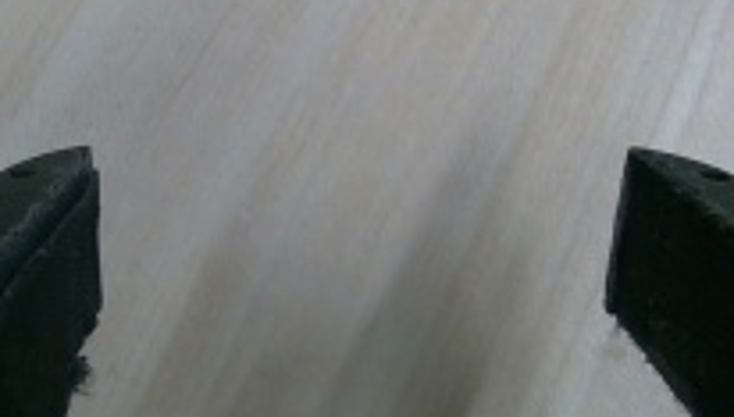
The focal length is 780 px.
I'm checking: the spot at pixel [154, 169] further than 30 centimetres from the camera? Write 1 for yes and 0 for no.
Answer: 0
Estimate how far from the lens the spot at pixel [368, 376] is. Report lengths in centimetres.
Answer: 13.4 centimetres
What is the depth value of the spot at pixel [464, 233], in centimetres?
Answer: 13.8 centimetres
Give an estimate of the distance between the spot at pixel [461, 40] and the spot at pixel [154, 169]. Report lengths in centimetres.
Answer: 6.0 centimetres
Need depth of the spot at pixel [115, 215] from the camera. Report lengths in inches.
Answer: 5.2 inches
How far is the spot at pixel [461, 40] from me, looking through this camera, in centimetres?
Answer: 14.3 centimetres
